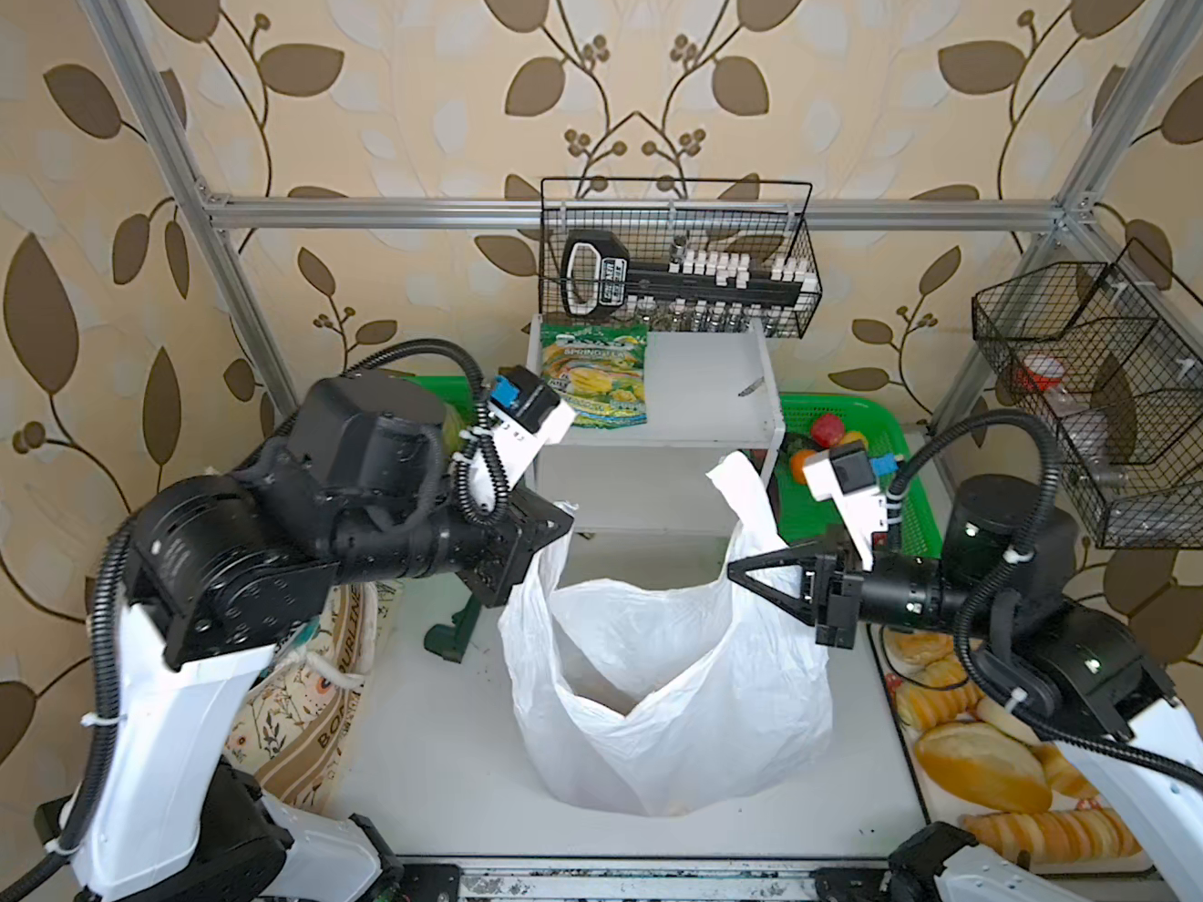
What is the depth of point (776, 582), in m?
0.550
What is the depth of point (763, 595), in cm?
55.3
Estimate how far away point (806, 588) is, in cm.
52.5
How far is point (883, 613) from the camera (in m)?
0.504
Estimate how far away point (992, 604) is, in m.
0.473
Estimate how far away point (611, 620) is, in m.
0.662
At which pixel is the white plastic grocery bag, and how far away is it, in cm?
(646, 696), 57.6 cm
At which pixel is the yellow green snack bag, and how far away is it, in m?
(601, 374), 0.783 m
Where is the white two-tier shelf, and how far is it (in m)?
(704, 385), 0.815 m
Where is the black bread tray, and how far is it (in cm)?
(990, 774), 77.9 cm
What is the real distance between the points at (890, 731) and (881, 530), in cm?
49.2
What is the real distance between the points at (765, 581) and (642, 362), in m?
0.361
